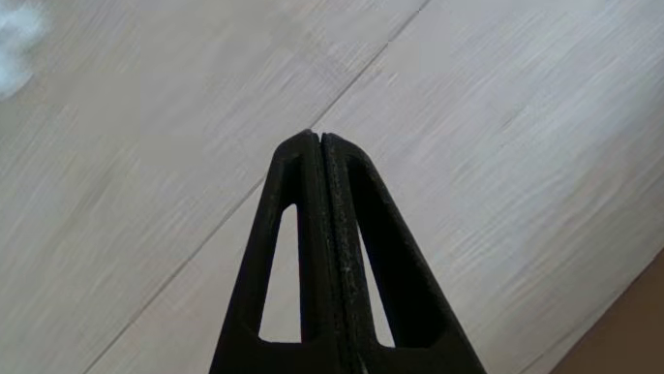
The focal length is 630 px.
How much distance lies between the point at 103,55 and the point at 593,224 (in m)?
0.279

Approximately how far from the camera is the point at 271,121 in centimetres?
32.2

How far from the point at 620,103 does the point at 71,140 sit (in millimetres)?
283

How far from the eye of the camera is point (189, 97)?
0.314m

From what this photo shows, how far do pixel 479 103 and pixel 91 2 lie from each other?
19.9 centimetres

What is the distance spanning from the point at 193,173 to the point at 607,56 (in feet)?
0.707

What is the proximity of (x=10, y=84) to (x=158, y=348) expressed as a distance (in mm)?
173

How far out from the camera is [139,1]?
295mm

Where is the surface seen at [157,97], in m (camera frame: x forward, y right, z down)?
(0.313, -0.090, -0.046)

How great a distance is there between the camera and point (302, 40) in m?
0.307

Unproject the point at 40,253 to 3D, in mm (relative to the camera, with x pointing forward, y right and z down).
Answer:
(341, -166, 38)

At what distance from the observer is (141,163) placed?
0.325 metres

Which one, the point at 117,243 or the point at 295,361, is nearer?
the point at 295,361

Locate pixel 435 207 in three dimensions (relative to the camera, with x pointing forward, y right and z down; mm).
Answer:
(349, 54, 11)

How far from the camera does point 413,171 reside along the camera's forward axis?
1.114 feet

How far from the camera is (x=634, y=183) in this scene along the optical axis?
355mm

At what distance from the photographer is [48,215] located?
0.333 m

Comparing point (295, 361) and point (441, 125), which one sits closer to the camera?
point (295, 361)

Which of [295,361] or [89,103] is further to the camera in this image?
[89,103]

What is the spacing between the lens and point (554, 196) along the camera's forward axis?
13.87 inches
